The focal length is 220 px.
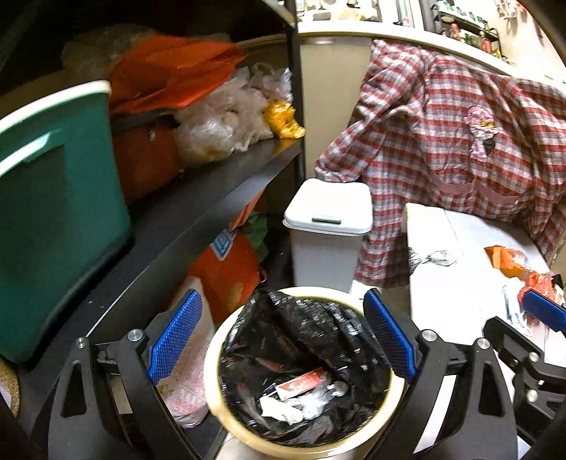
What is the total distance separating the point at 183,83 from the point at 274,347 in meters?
0.46

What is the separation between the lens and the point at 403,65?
1.228 ft

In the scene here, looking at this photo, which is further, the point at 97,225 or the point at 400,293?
the point at 400,293

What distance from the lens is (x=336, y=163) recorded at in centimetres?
57.9

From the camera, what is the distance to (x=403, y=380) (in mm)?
206

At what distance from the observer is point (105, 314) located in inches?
4.55

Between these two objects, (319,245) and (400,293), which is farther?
(400,293)

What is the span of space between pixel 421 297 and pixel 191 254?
35.3 cm

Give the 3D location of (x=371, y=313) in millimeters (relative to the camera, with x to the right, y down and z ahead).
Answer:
(45, 43, 100)

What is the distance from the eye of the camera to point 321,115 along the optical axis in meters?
0.56

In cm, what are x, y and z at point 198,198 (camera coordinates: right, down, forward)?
(-11.2, -4.1, 26.9)

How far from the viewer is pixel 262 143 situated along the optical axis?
0.53 m

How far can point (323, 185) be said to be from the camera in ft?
1.91

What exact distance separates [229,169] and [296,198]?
21.1 cm

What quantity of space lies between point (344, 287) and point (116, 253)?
527 mm

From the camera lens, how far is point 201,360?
305 millimetres

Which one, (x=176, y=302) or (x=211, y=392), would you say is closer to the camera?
(x=211, y=392)

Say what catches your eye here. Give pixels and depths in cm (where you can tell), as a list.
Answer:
- plaid shirt (442, 149): 45.7 cm
- white lidded bin (328, 212): 46.2 cm
- yellow-rimmed bin (214, 375): 23.8 cm
- red-and-white wrapper (301, 383): 40.7 cm
- green tub (59, 212)
